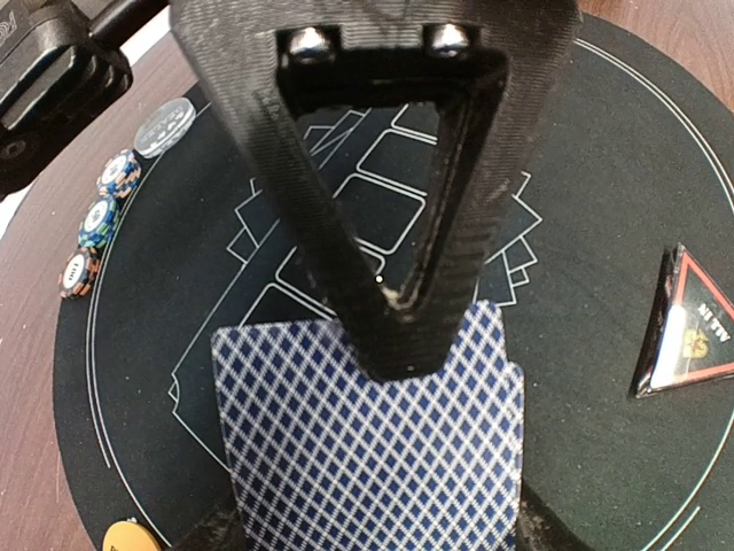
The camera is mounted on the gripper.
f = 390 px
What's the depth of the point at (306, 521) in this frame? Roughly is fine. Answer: 69 mm.
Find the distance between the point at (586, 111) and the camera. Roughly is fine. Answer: 180 mm.
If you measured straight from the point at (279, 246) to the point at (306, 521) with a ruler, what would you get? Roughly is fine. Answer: 143 mm.
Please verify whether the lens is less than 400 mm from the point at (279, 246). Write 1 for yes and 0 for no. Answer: 1
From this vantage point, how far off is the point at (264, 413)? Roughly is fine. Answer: 72 mm.
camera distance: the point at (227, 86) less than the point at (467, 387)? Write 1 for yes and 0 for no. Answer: 1
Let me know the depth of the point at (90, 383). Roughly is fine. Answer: 187 mm.
